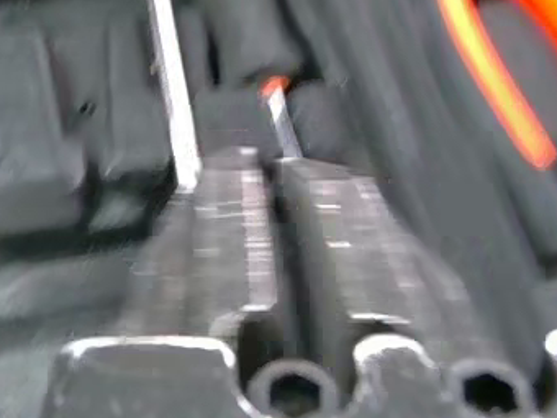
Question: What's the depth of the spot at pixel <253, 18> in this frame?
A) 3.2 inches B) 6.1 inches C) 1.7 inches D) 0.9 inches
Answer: B

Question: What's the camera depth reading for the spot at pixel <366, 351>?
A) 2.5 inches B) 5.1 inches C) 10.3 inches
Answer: A

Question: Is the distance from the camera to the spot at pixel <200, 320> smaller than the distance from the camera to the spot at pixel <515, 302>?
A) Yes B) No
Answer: A

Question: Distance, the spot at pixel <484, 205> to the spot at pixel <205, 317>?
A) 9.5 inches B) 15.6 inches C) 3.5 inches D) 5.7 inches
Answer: C

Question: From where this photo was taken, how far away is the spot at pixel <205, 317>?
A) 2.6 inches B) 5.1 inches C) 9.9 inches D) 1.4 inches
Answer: A

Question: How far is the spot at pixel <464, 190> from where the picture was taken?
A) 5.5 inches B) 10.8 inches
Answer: A

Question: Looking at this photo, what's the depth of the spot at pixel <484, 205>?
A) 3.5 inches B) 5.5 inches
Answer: B

